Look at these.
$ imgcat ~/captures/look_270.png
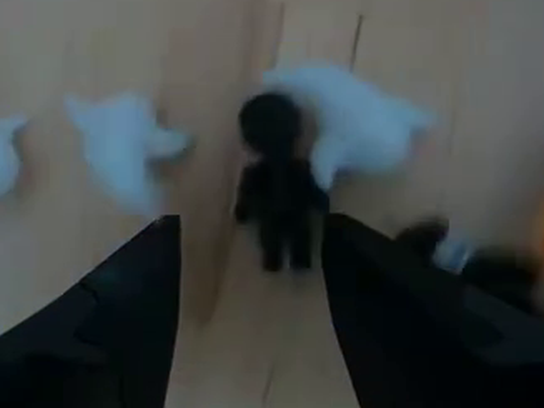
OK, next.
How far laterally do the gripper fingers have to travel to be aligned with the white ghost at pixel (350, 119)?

1.9 centimetres to the right

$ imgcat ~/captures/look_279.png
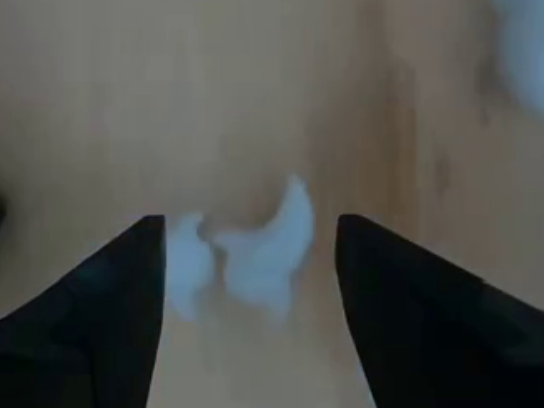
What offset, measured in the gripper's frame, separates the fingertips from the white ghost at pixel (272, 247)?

0.8 centimetres to the right, 1.7 centimetres down, 2.3 centimetres forward

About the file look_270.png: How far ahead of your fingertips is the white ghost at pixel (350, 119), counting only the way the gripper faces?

0.7 centimetres

